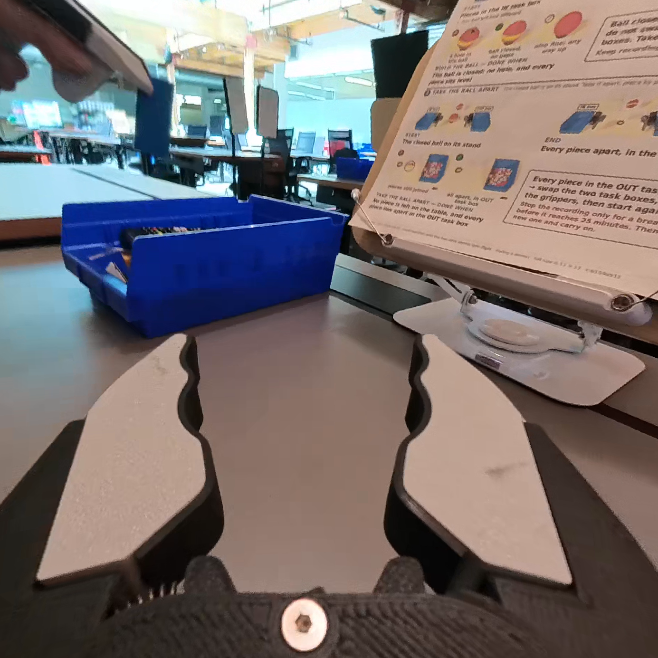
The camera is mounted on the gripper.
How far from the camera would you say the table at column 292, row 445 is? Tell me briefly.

Measured from the camera, the table at column 292, row 445 is 25.8cm away.

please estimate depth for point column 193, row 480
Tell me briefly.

Point column 193, row 480 sits 7.0cm from the camera.

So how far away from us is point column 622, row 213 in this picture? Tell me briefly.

From where the picture was taken, point column 622, row 213 is about 28.8cm away.

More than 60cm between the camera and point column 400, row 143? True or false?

false

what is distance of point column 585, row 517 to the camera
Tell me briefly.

Relative to the camera, point column 585, row 517 sits at a depth of 6.9cm.

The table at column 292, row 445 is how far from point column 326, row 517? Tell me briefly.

distance from point column 326, row 517 to the table at column 292, row 445 is roughly 6.1cm

